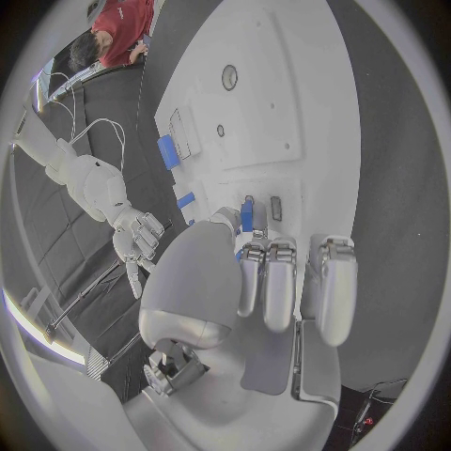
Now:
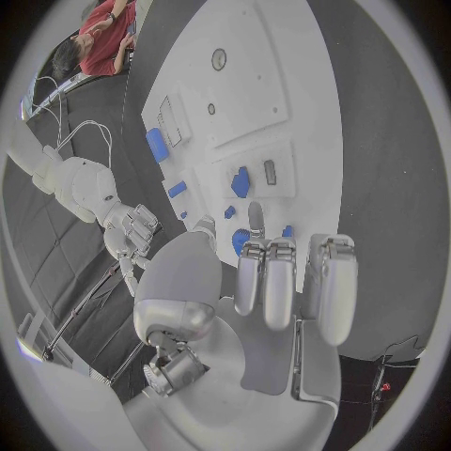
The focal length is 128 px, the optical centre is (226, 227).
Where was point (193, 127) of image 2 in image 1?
[202, 143]
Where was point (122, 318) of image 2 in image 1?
[127, 304]
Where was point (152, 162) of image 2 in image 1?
[164, 167]
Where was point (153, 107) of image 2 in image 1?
[165, 113]
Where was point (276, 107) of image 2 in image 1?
[288, 144]
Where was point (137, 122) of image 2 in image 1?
[151, 124]
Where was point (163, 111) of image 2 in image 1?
[174, 122]
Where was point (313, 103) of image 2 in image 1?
[330, 145]
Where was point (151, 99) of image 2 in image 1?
[164, 104]
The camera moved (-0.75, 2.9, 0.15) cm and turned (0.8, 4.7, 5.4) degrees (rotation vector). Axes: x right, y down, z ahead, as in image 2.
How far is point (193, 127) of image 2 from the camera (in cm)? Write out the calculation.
In image 1: (202, 143)
Lens distortion: too large to triangulate
Depth ≈ 17.1 cm
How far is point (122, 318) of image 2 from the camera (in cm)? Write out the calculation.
In image 1: (127, 304)
Lens distortion: too large to triangulate
Depth ≈ 76.9 cm
